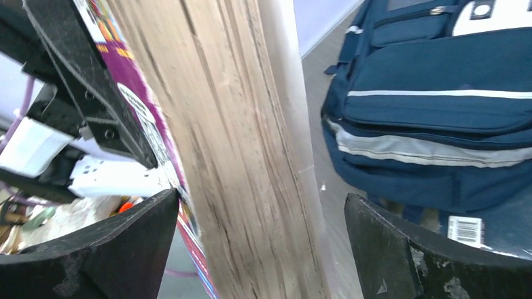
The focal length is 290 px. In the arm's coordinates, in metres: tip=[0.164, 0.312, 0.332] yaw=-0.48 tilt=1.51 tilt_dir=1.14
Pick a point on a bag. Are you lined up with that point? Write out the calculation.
Bag: pixel (437, 110)
Where the gripper would land if it went straight down: (379, 279)
Error right in the image ≈ 0.105 m
Error up in the image ≈ 0.182 m
Image right, in the arm's axes = (cos(yaw), sin(yaw)) = (cos(-0.48), sin(-0.48)) = (0.887, -0.462)
Image up, in the arm's axes = (-sin(yaw), cos(yaw)) = (0.462, 0.887)
Move = error right × image right + error up × image up = 0.105 × (0.887, -0.462) + 0.182 × (0.462, 0.887) = (0.177, 0.113) m
New position = tip + move = (0.164, 0.312) + (0.177, 0.113) = (0.341, 0.425) m
Distance to move = √(0.177² + 0.113²) = 0.210 m
Lined up (within 0.02 m)? 0.210 ≥ 0.02, so no
